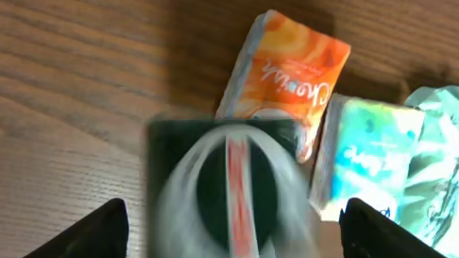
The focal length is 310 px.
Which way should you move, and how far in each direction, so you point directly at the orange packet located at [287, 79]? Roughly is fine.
right 30 millimetres / up 14 millimetres

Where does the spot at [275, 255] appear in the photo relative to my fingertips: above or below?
below

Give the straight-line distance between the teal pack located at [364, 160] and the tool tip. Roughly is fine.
~105 millimetres

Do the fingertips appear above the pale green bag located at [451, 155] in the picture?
no

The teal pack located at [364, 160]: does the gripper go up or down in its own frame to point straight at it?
down

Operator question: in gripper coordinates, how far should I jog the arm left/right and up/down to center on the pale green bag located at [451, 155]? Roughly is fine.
right 131 millimetres / down 32 millimetres

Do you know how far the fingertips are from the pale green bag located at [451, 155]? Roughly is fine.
~157 millimetres

